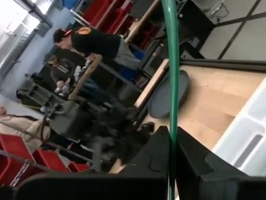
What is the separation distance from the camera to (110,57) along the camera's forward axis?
2.583m

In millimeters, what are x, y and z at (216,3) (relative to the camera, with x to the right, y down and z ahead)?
(1258, -1450, 2758)

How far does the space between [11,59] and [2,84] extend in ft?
1.931

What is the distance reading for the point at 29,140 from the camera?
1949mm

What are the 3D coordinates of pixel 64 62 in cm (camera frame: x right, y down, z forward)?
(-118.8, -65.7, 347.7)

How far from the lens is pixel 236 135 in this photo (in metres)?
0.302

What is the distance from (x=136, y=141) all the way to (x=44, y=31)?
456.8 cm

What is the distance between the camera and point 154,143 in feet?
0.263

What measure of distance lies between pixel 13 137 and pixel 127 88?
1694 mm

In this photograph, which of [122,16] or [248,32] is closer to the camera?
[248,32]

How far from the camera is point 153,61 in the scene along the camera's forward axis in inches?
96.62

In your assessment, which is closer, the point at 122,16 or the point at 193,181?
the point at 193,181

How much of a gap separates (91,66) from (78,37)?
39.3cm

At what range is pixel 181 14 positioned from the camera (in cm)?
238.6

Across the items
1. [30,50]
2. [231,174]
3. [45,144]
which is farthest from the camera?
[30,50]

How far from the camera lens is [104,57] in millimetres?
2679

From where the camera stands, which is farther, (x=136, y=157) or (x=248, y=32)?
(x=248, y=32)

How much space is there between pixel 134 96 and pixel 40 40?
2.684 metres

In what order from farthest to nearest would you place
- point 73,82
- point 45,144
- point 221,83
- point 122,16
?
point 122,16 > point 73,82 > point 45,144 > point 221,83

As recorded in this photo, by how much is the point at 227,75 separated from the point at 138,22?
108.79 inches

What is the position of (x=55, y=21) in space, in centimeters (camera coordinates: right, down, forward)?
(-160.9, -165.5, 416.7)

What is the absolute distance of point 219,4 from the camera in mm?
2675

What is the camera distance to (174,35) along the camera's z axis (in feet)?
0.265
